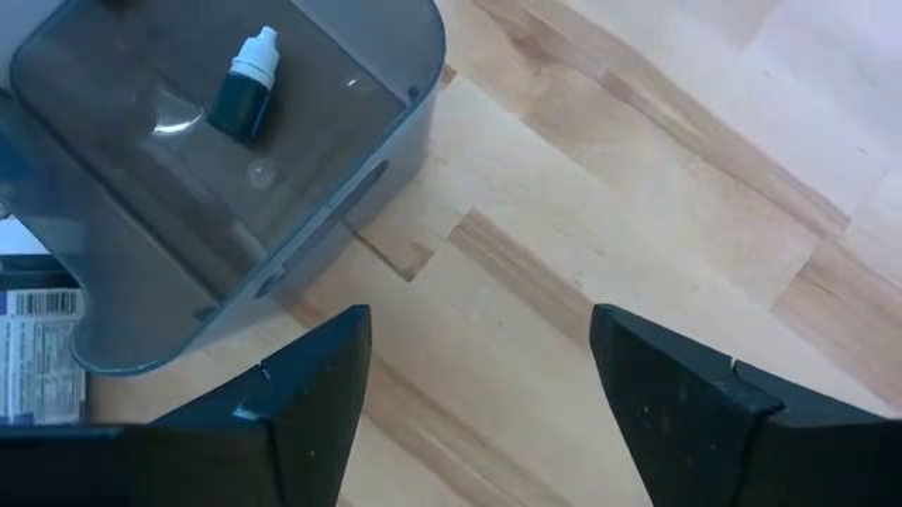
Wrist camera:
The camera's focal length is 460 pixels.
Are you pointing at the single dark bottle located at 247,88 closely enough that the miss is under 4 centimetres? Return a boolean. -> False
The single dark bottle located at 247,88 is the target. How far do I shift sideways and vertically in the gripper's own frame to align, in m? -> Shift 0.096 metres left and 0.054 metres up.
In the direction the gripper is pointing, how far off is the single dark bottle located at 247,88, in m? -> About 0.107 metres, forward only.
